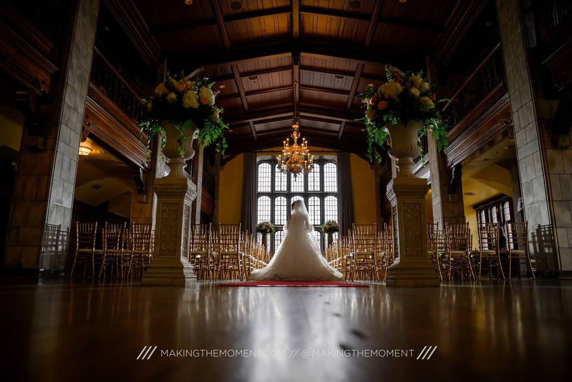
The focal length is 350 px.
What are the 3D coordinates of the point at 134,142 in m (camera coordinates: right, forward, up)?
(-3.50, 8.16, 1.11)

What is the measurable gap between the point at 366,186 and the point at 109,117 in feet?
39.4

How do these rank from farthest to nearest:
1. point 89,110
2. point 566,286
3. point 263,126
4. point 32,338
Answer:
point 263,126
point 89,110
point 566,286
point 32,338

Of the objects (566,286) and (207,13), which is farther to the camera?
(207,13)

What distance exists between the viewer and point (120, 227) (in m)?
7.29

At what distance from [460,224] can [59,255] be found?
8061 mm

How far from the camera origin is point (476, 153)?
25.4 feet

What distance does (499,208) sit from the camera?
11.8 meters

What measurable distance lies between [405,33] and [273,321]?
9.95 meters

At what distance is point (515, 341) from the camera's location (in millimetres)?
563

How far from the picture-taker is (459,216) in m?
8.43

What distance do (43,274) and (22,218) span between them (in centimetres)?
86

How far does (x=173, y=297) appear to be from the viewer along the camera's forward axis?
1.79 meters

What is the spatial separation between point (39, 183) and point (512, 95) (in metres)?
7.76

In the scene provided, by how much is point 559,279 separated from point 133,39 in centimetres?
954

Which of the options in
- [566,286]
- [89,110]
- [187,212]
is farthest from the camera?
[89,110]

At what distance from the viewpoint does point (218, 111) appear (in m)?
4.03

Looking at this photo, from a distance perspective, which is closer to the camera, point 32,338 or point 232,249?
point 32,338

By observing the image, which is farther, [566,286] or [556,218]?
[556,218]

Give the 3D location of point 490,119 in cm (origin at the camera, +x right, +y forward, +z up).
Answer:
(406, 702, 142)

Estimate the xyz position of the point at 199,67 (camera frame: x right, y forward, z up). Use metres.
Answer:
(-2.47, 10.06, 3.50)

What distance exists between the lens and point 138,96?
8.41 meters

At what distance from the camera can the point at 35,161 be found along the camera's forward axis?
5.22 meters
